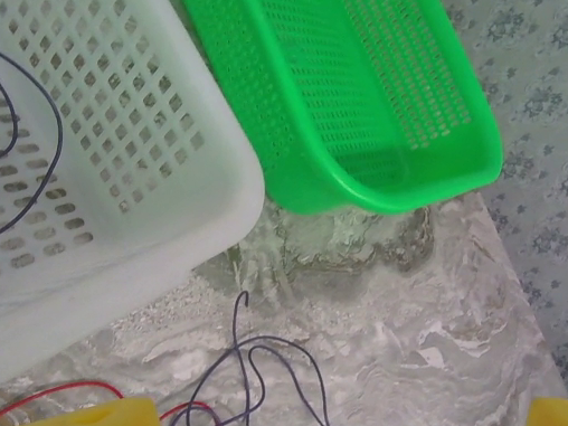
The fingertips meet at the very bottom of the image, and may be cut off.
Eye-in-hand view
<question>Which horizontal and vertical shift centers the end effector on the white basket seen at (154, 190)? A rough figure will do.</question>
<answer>4 inches left; 0 inches up</answer>
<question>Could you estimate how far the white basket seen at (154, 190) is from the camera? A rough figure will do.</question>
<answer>9 inches</answer>
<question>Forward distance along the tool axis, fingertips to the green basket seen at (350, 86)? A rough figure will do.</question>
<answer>17 inches</answer>
